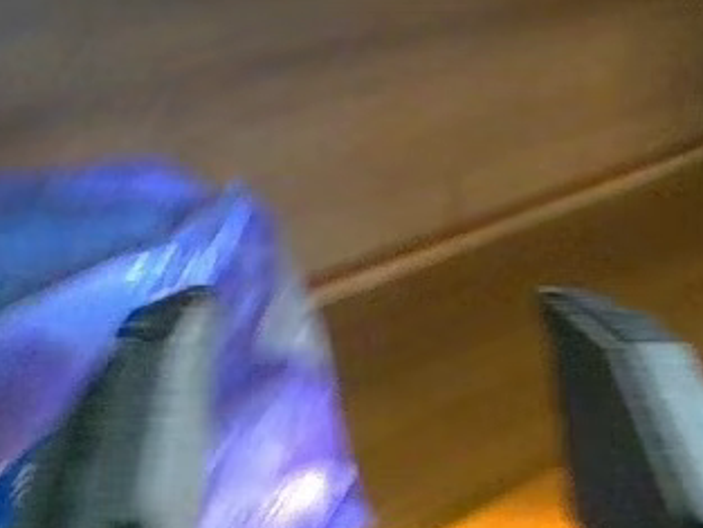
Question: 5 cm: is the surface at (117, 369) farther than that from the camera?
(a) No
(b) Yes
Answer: b

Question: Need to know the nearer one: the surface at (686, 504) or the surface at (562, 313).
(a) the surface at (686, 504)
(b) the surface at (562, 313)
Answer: a

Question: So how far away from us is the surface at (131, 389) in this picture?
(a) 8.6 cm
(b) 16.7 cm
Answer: a

